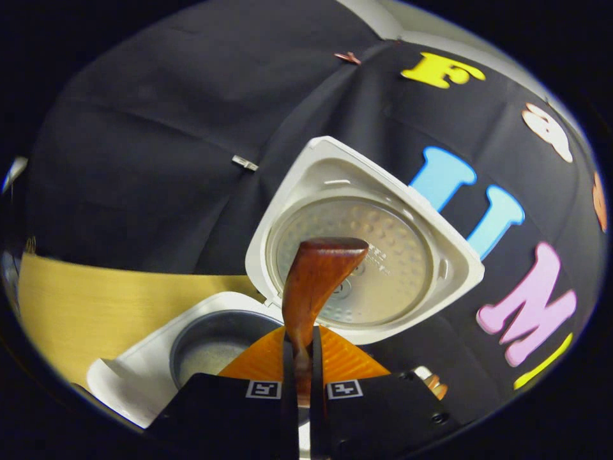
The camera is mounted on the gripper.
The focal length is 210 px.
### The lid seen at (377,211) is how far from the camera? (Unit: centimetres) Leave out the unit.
17.3

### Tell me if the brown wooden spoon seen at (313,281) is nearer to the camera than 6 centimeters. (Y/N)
N

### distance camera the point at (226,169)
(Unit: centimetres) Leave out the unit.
77.9

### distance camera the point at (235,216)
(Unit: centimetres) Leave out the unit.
77.0

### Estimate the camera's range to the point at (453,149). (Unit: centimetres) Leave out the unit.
42.7

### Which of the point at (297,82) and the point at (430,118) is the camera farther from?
point at (297,82)

